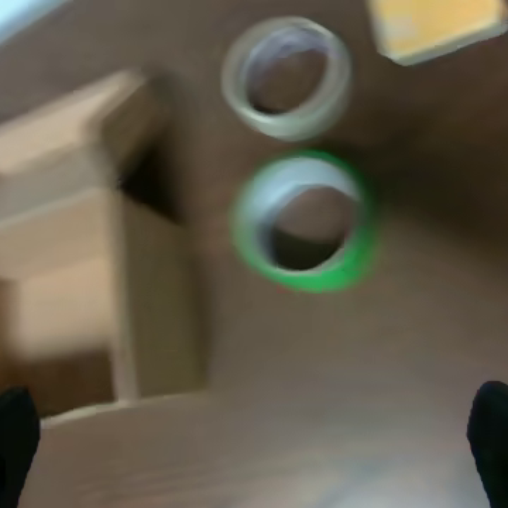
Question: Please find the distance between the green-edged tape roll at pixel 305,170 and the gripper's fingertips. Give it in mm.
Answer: Distance is 246 mm.

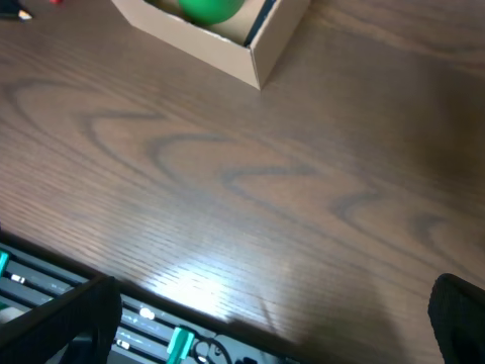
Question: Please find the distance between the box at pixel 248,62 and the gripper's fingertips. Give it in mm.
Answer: Distance is 292 mm.

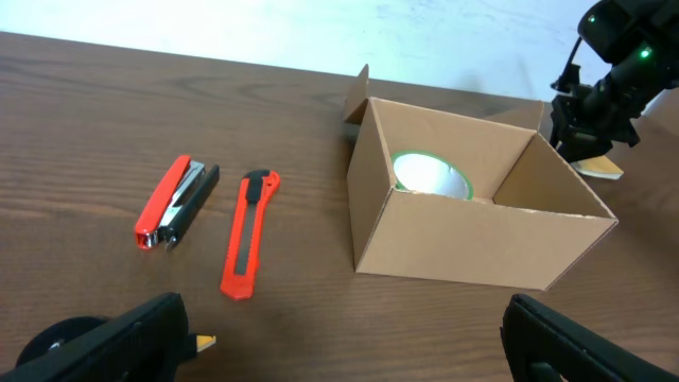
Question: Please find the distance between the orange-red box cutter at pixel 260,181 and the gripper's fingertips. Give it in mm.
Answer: Distance is 262 mm.

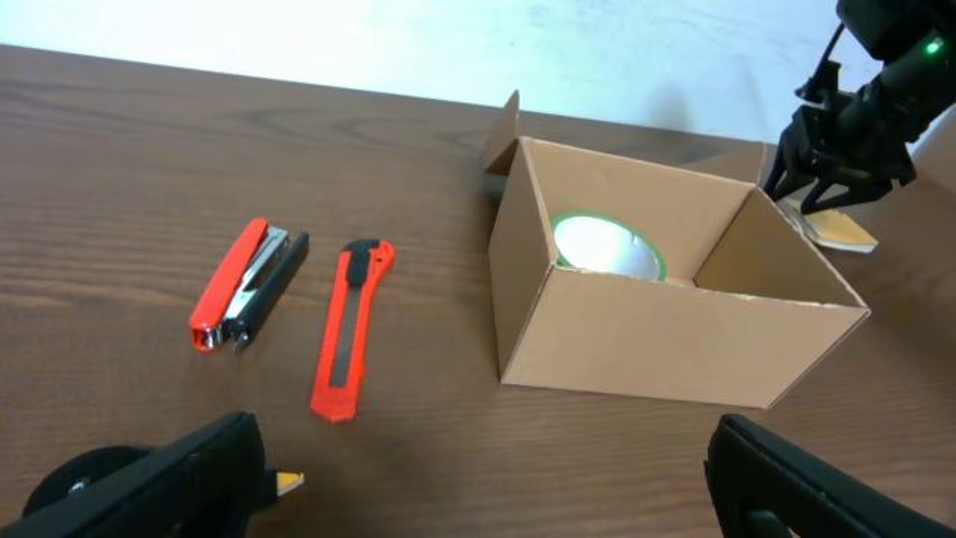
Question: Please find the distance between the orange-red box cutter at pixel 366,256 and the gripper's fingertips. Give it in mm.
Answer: Distance is 262 mm.

